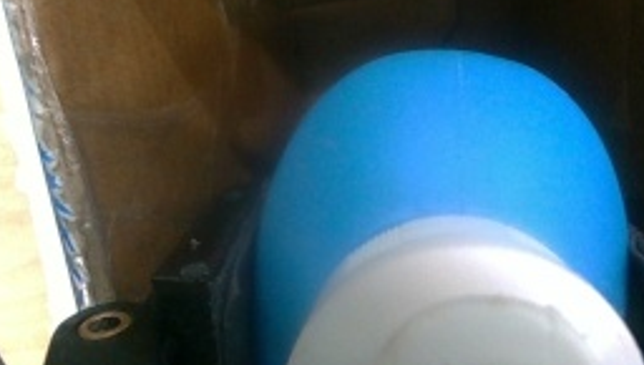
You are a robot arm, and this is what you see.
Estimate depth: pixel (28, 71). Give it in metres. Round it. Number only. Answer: 0.08
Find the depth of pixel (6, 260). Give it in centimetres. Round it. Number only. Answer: 29
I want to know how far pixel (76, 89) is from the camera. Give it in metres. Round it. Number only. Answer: 0.08
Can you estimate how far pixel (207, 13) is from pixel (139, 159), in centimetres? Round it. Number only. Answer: 5
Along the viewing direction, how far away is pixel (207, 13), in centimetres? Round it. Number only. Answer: 13
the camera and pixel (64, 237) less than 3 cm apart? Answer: no
